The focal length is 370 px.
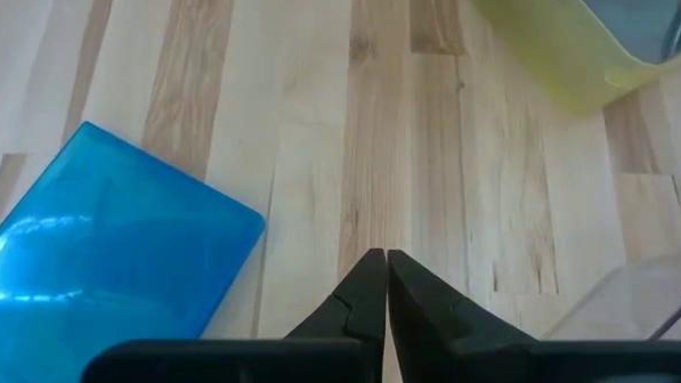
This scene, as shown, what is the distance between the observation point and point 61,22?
0.901 feet

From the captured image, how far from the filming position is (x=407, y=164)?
0.238 metres

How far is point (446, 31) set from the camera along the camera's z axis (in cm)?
26.9

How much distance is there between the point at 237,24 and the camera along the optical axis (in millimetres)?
273

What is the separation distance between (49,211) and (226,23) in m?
0.170

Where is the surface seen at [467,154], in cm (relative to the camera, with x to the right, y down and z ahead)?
(8.3, -2.4, 24.0)

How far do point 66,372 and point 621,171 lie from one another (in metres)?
0.353

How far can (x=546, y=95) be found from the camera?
25.3cm

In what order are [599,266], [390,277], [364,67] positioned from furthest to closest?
1. [364,67]
2. [599,266]
3. [390,277]

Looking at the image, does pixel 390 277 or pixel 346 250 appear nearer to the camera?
pixel 390 277

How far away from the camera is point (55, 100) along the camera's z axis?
0.837 ft

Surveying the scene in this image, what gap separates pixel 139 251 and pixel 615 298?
0.929ft

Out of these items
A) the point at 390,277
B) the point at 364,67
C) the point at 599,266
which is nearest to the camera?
the point at 390,277

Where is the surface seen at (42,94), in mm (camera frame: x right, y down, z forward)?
(-203, -67, 257)

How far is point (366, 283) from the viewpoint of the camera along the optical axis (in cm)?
7.9

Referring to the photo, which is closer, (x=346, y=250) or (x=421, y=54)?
(x=346, y=250)

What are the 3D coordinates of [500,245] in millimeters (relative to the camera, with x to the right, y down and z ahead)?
(97, 33, 222)

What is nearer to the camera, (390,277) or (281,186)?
(390,277)

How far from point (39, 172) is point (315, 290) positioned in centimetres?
19.3

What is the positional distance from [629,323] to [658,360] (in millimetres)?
230

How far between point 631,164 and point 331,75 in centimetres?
20.8

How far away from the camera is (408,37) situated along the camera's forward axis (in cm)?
26.8

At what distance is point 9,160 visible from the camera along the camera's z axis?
0.242 metres
